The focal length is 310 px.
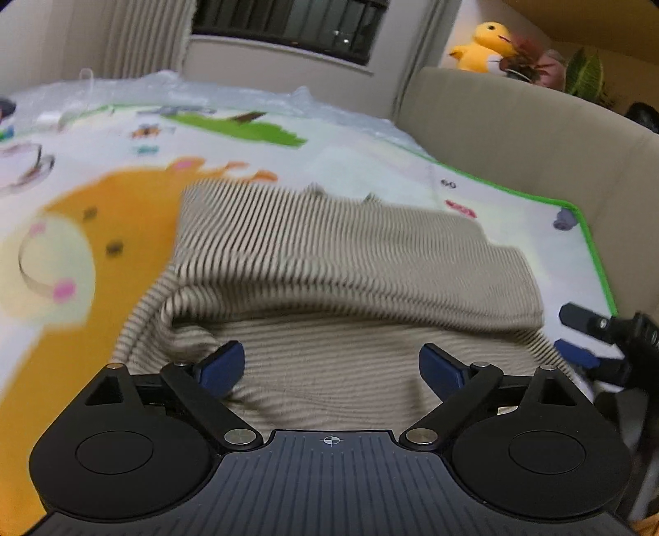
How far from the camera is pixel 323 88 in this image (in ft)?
5.98

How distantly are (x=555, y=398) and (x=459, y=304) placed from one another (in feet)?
0.42

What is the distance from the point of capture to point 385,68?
174.1cm

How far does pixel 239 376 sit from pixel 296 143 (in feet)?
1.46

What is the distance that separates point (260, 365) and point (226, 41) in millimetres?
2196

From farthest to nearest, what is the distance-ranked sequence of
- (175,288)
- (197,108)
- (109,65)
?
1. (109,65)
2. (197,108)
3. (175,288)

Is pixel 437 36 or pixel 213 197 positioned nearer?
pixel 213 197

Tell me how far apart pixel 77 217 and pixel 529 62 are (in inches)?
47.57

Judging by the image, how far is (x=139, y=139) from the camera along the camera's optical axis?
0.35 m

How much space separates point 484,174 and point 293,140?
1.544ft

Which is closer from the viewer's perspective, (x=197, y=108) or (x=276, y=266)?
(x=276, y=266)

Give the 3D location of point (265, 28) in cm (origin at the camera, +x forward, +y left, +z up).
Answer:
(159.0, 46.6, 168.4)

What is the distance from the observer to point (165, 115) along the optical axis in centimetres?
46.5

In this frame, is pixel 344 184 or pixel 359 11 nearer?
pixel 344 184

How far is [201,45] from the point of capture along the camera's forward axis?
1.50m

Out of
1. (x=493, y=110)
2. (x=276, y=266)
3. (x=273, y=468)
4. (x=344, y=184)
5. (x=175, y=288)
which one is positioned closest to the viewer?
(x=273, y=468)

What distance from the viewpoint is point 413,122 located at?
108.7 centimetres

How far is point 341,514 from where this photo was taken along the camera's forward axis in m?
0.04

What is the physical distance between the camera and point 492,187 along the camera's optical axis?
0.53 meters

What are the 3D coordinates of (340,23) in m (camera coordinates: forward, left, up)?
(1.640, -0.052, 1.746)

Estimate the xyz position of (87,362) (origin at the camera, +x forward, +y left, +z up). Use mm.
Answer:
(112, 122, -45)

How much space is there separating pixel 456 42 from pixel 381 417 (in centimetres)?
148.4

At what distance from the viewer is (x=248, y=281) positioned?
15.3 cm
